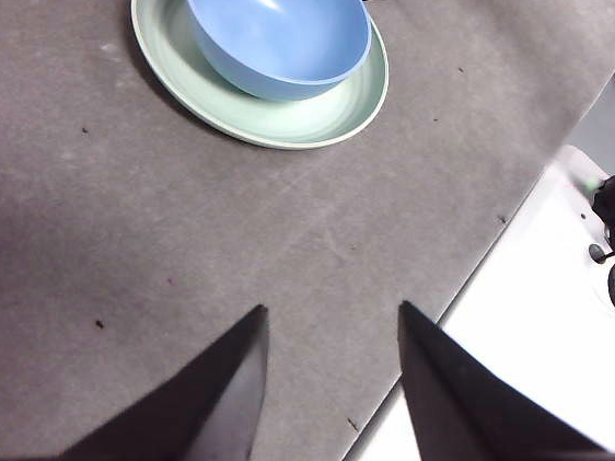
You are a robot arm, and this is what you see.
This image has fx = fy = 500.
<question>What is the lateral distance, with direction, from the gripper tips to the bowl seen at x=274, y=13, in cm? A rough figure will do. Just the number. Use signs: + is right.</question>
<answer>-5</answer>
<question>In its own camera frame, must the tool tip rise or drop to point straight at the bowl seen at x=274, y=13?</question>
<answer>up</answer>
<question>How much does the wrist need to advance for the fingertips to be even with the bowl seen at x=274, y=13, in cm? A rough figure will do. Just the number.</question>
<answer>33</answer>
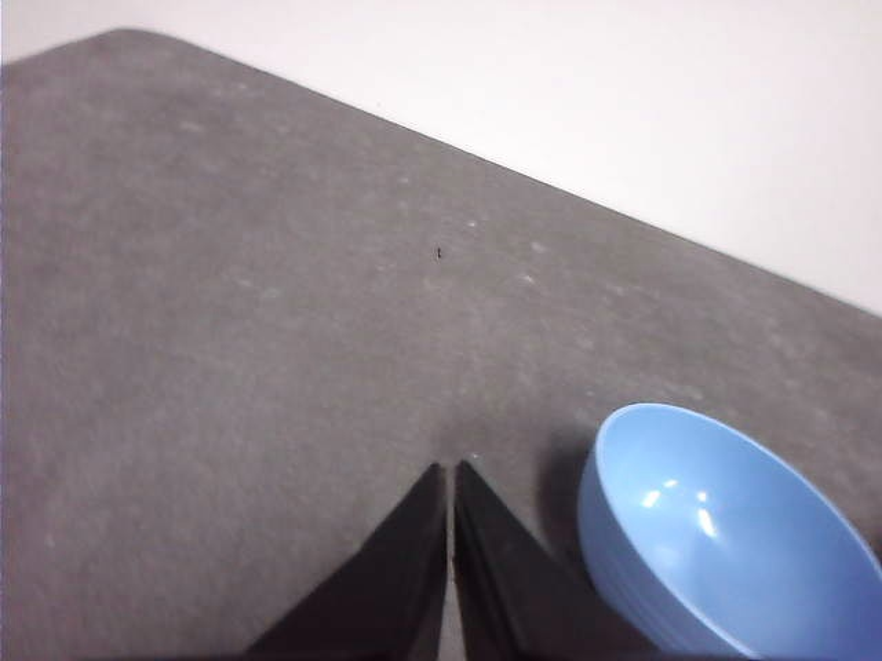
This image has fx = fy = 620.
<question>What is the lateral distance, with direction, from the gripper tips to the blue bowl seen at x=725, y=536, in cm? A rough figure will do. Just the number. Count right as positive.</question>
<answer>13</answer>
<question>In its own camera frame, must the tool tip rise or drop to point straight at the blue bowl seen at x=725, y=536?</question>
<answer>down</answer>
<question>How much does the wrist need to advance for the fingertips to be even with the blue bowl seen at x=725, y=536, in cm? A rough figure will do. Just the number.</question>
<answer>15</answer>
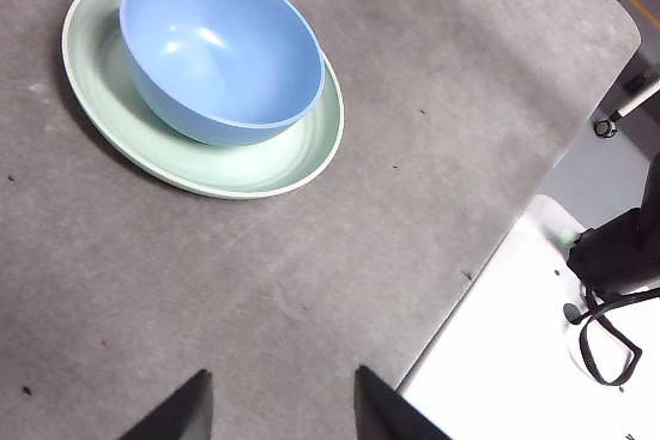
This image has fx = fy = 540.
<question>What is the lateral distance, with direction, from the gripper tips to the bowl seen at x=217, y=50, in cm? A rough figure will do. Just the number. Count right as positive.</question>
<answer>-5</answer>
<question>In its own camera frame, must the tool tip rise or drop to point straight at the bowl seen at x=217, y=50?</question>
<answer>up</answer>
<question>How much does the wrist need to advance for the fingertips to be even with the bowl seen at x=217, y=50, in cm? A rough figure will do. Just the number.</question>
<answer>33</answer>
